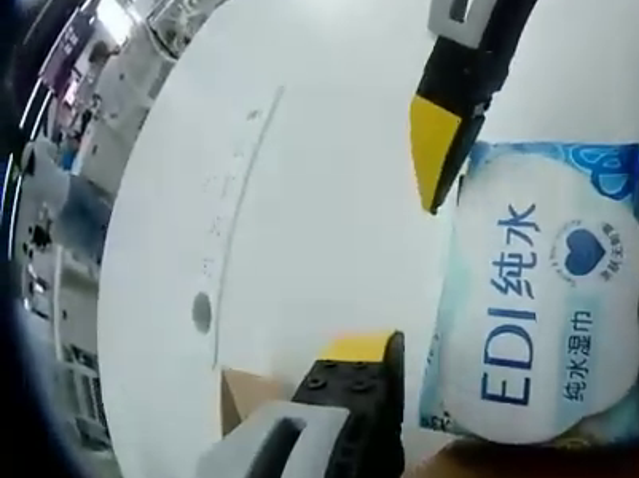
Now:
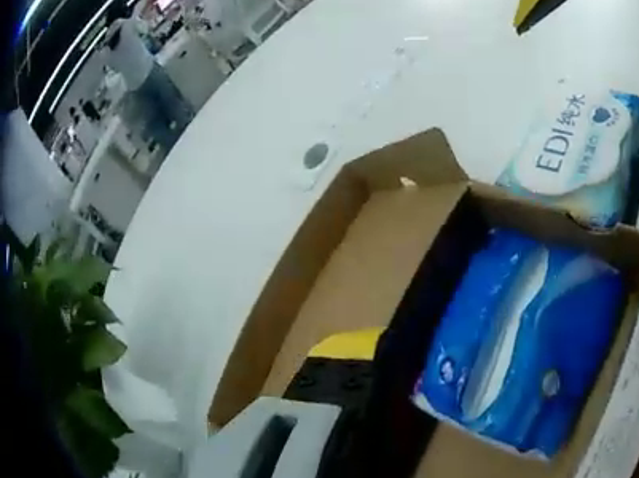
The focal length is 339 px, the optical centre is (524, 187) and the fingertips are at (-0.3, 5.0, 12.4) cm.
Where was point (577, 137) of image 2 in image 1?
[546, 321]
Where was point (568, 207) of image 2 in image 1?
[563, 445]
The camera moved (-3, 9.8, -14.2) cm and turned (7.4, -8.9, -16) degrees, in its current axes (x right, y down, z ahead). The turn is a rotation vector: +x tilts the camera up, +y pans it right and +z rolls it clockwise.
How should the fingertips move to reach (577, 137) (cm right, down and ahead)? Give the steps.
Same point in image 1: (546, 321)
Lens distortion: small
Corrected for the turn = (546, 321) rotated by (-7.4, 8.9, 16) degrees = (555, 385)
Shift in y = 385 - 137 = 248 px
Pixels from centre = 385 - 187 = 198 px
Depth = (focal length * move down - pixels from centre * move ahead) / shift = (339 * 9.8 - 198 * (-14.2)) / 248 = (3322.2 - (-2811.6)) / 248 = 6133.8 / 248 = 24.7 cm
Right of the camera = (x - centre x) * depth / focal length = (577 - 524) * 24.7 / 339 = 3.9 cm
Down from the camera = (y - centre y) * depth / focal length = (137 - 187) * 24.7 / 339 = -3.6 cm
Offset = (right, down, depth) - fingertips = (3.9, -3.6, 24.7) - (-0.3, 5.0, 12.4) = (4.2, -8.6, 12.3) cm
Would the fingertips close on that exact spot? no
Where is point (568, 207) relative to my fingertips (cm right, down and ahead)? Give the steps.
Same point in image 1: (563, 445)
Lens distortion: too large to triangulate
Depth by eye ≈ 22.9 cm
Right of the camera = (x - centre x) * depth / focal length = (568 - 524) * 22.9 / 339 = 3.0 cm
Down from the camera = (y - centre y) * depth / focal length = (207 - 187) * 22.9 / 339 = 1.4 cm
Offset = (right, down, depth) - fingertips = (3.0, 1.4, 22.9) - (-0.3, 5.0, 12.4) = (3.3, -3.6, 10.5) cm
Would the fingertips close on that exact spot? no
